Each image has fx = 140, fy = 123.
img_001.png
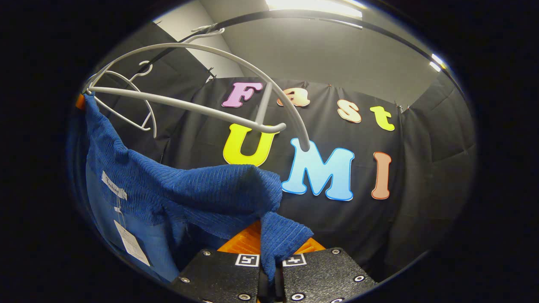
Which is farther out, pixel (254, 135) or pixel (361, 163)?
pixel (254, 135)
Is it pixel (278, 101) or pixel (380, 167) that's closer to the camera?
pixel (380, 167)
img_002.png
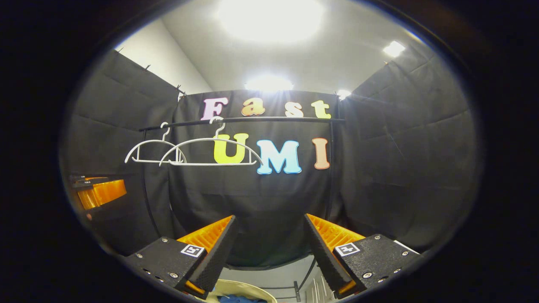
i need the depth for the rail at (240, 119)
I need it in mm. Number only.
458
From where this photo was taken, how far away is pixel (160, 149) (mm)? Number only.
972
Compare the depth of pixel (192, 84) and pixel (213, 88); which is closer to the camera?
pixel (192, 84)
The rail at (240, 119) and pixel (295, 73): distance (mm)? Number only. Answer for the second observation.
2736
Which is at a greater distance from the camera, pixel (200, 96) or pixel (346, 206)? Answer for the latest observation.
pixel (200, 96)
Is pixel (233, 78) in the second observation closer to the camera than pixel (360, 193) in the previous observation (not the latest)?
No
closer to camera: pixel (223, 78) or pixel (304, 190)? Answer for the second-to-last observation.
pixel (304, 190)
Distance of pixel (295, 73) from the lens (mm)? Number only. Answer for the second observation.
2446
